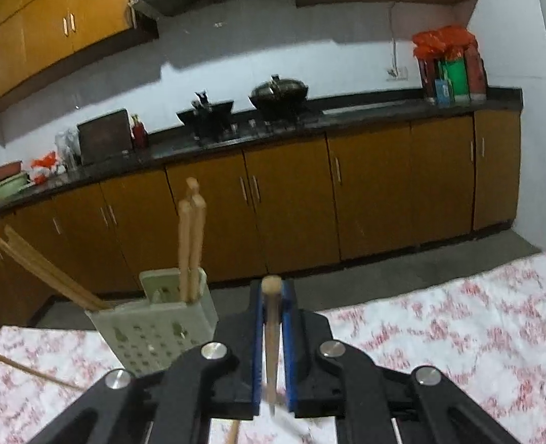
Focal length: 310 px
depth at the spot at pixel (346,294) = 144 cm
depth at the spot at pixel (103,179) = 141 cm
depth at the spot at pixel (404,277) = 146 cm
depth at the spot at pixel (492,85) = 146 cm
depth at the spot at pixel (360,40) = 167 cm
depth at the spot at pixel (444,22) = 158 cm
